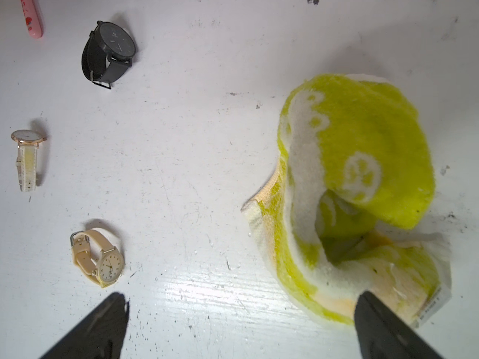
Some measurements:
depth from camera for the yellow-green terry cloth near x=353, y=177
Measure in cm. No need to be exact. 12 cm
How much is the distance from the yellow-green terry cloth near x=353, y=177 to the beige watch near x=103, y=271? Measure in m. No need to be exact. 0.28 m
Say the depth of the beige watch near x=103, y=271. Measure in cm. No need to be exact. 27 cm
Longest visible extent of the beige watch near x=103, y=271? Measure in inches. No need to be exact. 3 in
